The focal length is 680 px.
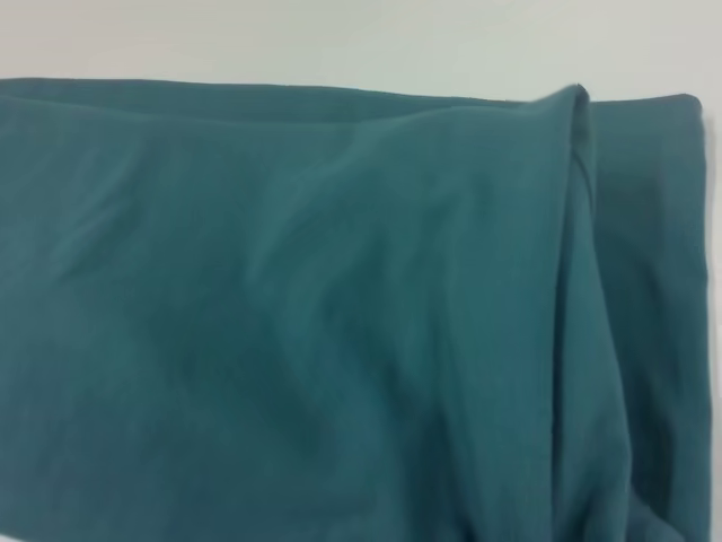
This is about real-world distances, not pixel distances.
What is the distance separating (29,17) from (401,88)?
267mm

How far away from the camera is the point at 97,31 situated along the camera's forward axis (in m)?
0.42

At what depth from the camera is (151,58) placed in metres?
0.39

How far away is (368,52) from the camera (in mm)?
371

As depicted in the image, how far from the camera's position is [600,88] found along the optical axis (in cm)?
32.8

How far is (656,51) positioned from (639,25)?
24mm

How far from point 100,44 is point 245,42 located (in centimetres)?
9.2

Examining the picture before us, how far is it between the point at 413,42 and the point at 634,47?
11.3cm

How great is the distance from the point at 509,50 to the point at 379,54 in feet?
0.22

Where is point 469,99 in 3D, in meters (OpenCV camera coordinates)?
(0.050, -0.084, 0.334)

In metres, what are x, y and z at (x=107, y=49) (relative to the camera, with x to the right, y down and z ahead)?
(-0.154, -0.132, 0.408)

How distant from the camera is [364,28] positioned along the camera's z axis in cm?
38.7

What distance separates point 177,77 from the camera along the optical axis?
1.241 feet

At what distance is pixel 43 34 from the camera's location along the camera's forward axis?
0.43 meters

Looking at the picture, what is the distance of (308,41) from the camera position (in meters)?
0.39

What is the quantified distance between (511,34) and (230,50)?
0.511 ft

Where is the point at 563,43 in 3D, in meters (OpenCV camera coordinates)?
(0.100, -0.118, 0.354)

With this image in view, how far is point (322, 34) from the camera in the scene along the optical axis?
38.9 centimetres
